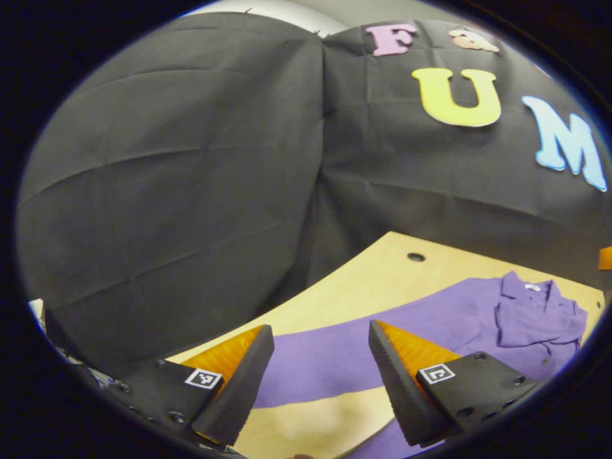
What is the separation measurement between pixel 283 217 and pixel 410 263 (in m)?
0.649

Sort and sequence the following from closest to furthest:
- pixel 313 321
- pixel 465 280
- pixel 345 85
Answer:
pixel 313 321
pixel 465 280
pixel 345 85

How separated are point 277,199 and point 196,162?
0.416 metres

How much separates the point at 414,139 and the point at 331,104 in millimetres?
496

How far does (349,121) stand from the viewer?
0.823m

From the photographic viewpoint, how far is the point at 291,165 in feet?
3.028

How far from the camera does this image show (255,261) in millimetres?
904

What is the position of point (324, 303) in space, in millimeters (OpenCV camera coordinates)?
(33, 153, 350)

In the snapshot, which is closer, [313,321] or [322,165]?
[313,321]

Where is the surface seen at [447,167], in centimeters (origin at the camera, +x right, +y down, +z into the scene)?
(50.0, -25.6, 57.2)

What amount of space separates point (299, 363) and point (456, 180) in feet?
2.467

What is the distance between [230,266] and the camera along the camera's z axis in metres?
0.816

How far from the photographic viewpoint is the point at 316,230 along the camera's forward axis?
3.677 feet

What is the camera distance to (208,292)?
0.752 metres

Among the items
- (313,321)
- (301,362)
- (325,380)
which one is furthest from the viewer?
(313,321)

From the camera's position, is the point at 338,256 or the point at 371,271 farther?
the point at 338,256

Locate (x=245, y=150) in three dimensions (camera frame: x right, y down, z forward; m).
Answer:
(-0.250, -0.365, 0.755)

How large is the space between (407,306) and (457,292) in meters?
0.137

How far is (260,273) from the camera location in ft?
3.071

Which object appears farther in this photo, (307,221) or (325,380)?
(307,221)

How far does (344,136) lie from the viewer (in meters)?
0.865

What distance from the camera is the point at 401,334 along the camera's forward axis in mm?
110

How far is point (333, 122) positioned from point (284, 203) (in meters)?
0.524
